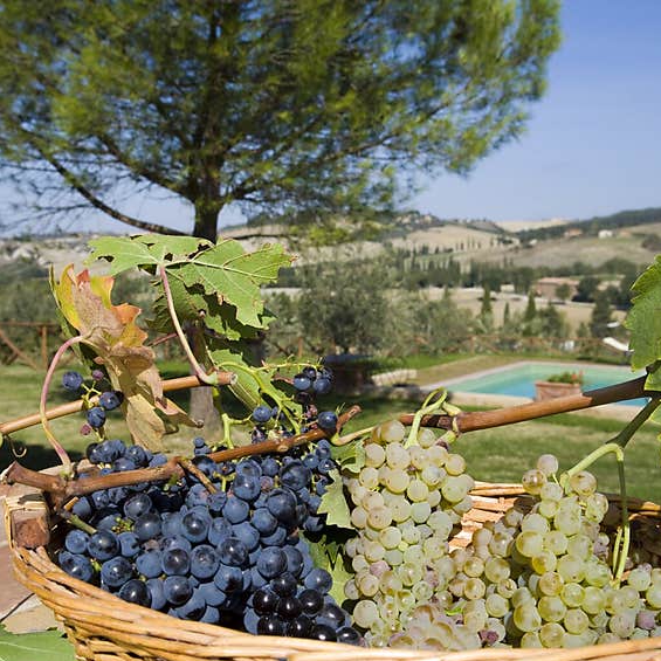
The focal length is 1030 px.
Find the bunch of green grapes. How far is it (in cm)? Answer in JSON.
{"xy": [558, 573], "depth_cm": 64.0}
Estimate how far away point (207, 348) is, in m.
0.770
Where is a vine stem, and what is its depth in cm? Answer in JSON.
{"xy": [158, 473], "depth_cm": 64.5}
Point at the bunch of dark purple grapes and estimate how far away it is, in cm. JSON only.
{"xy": [212, 541], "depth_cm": 63.3}
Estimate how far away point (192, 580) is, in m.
0.623
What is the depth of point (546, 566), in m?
0.641
